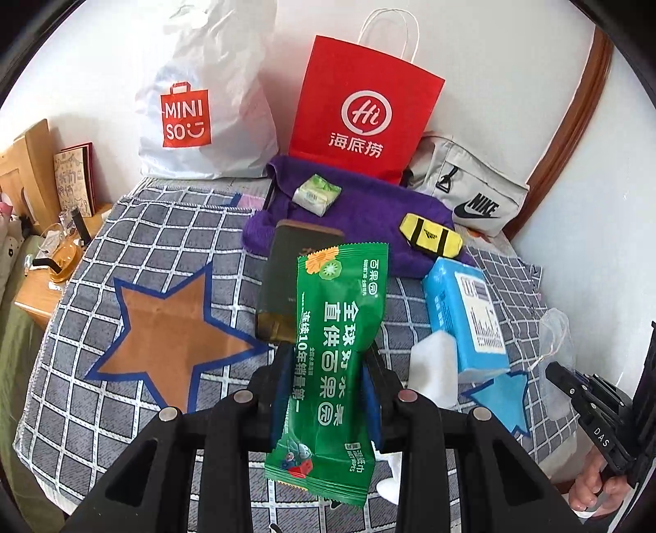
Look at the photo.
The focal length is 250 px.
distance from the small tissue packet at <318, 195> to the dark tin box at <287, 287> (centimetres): 21.0
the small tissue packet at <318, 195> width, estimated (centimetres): 5.7
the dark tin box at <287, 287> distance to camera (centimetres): 21.6
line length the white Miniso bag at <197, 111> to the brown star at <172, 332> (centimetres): 28.6
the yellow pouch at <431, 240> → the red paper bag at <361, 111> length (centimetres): 24.7
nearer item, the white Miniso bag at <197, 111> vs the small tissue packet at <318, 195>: white Miniso bag
